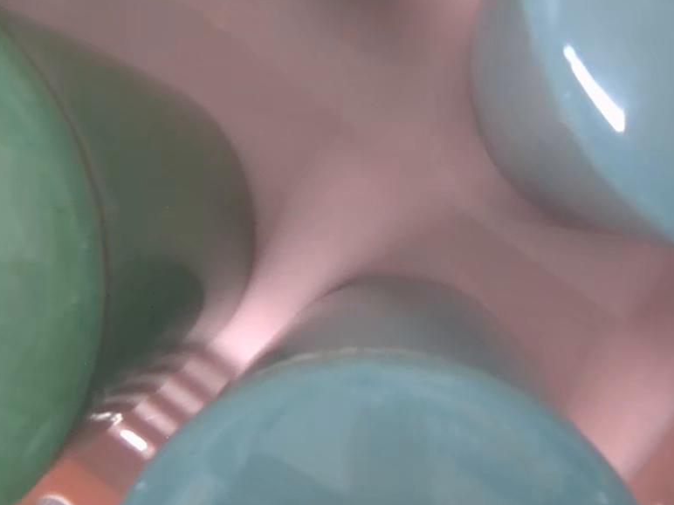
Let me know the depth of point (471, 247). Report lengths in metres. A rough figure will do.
0.15 m
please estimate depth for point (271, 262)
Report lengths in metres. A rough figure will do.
0.16 m
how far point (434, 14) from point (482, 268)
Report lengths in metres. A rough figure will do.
0.06 m
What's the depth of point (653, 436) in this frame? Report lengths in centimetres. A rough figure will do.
15 cm
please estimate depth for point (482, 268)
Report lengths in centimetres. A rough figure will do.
15 cm
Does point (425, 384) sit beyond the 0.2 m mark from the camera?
no
